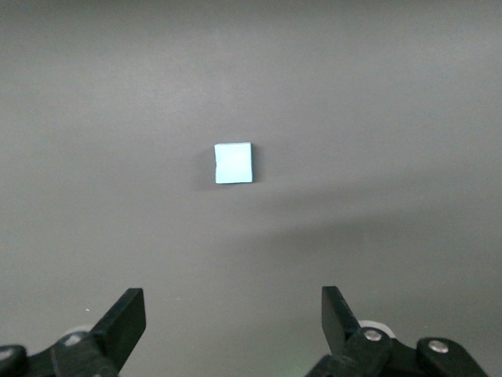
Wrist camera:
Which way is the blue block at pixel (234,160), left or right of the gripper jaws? Left.
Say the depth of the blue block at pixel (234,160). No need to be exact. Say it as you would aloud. Four hundred eighty-nine millimetres.
